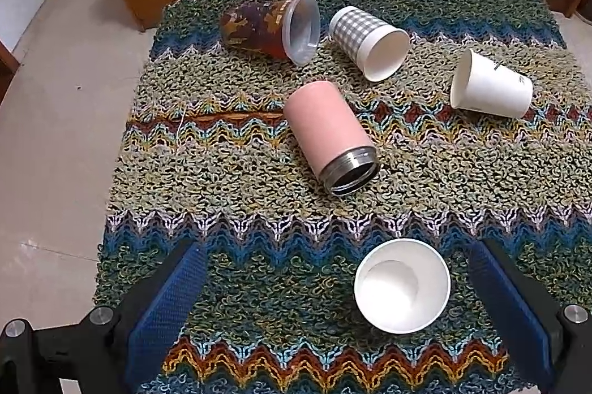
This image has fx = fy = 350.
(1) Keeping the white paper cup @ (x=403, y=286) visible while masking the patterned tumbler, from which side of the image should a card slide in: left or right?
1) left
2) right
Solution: 1)
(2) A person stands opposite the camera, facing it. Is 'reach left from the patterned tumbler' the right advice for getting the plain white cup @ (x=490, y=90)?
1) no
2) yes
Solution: 2)
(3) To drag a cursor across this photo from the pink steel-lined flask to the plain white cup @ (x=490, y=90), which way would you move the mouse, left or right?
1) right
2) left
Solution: 1)
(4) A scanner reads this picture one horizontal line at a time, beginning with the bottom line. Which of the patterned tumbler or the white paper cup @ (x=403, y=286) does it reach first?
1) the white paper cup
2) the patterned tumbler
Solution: 1)
